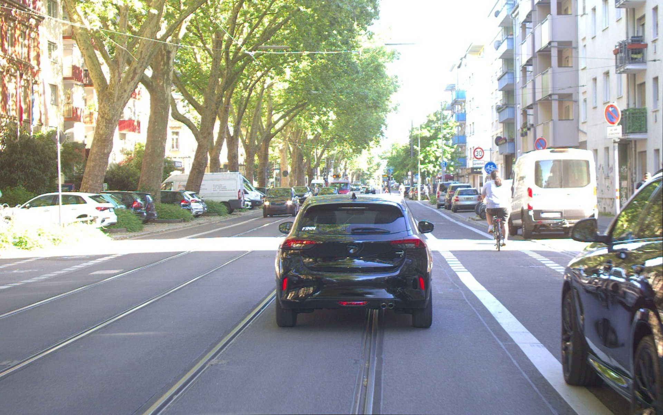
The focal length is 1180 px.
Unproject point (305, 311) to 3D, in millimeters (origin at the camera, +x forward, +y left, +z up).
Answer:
(12043, 246, -1096)

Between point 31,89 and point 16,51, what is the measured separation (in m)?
6.44

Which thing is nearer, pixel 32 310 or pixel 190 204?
pixel 32 310

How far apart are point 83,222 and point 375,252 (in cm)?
2827

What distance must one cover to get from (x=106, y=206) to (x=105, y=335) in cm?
2680

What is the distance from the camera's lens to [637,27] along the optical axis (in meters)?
50.0

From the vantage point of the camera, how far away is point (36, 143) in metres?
61.7

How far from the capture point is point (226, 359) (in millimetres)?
10958

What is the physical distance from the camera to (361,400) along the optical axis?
8.59 metres

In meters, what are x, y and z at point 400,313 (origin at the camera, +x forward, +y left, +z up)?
(12.22, -0.73, -1.13)

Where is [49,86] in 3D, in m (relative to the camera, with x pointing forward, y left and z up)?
(74.48, 17.64, 7.28)

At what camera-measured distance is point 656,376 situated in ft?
21.1

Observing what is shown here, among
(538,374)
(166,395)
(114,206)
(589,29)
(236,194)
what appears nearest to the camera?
(166,395)

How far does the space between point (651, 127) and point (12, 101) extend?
120 ft

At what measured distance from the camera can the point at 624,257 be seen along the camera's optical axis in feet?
25.0

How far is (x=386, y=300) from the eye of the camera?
11904 mm

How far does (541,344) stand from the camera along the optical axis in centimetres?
1184

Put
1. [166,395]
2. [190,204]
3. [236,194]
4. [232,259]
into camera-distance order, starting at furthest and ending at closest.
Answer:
[236,194]
[190,204]
[232,259]
[166,395]

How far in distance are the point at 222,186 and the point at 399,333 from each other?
189 ft

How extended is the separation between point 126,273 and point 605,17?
41.5m

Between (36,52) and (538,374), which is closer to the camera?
(538,374)

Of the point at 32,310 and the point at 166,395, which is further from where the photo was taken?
the point at 32,310

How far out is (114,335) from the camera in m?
12.4
